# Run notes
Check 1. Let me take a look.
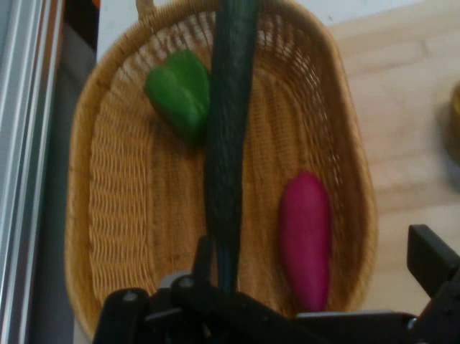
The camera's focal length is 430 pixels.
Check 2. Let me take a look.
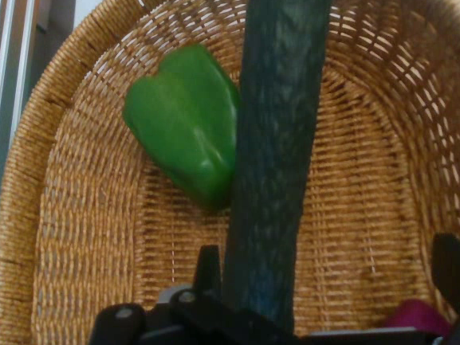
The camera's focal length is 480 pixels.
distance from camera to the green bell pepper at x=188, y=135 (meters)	0.250
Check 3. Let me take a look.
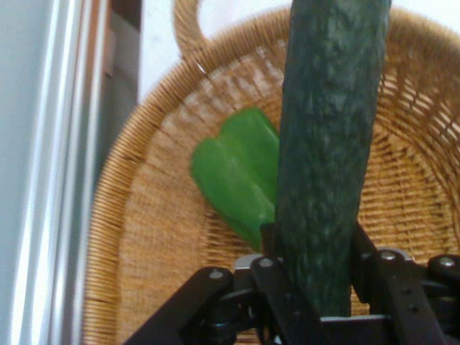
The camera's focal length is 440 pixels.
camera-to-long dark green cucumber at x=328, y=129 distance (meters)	0.141
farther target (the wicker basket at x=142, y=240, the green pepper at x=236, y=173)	wicker basket
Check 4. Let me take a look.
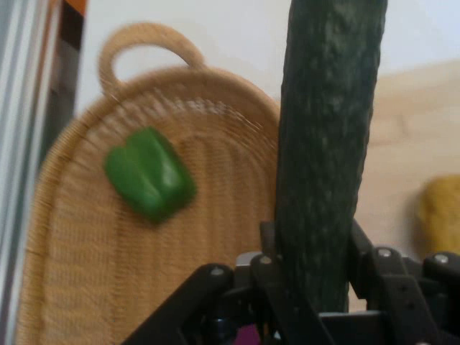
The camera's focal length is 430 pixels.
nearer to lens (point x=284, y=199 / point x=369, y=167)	point x=284, y=199
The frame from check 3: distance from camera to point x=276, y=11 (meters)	0.275
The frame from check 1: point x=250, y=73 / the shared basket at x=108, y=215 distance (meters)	0.194
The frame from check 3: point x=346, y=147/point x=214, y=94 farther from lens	point x=214, y=94
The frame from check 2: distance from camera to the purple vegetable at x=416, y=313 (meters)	0.210
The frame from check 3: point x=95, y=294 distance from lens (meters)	0.289
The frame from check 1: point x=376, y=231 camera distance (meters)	0.310
